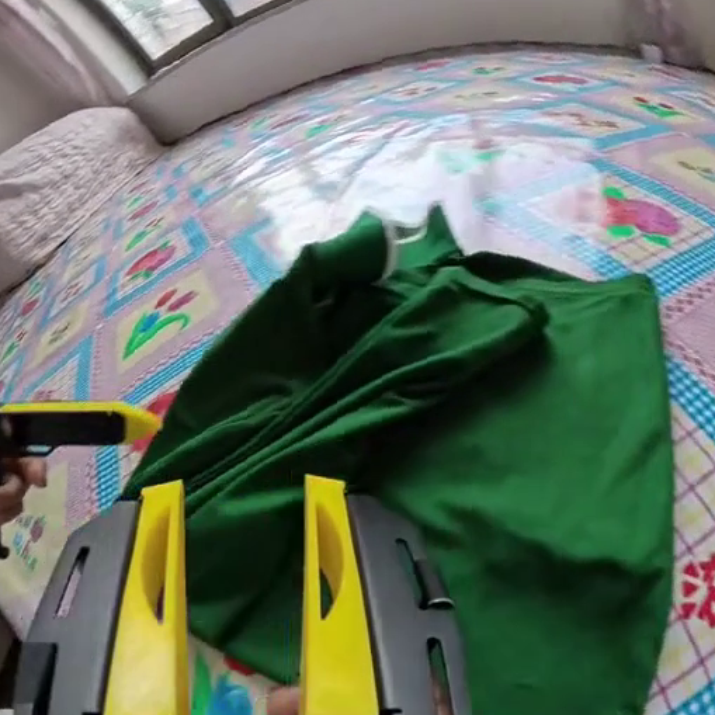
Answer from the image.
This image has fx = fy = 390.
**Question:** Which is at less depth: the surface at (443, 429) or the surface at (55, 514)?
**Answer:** surface at (443, 429)

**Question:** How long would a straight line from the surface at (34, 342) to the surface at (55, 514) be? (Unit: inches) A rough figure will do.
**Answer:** 31

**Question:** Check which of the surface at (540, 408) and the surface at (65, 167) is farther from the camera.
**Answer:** surface at (65, 167)

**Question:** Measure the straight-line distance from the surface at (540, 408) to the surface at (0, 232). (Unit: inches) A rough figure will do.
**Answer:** 93

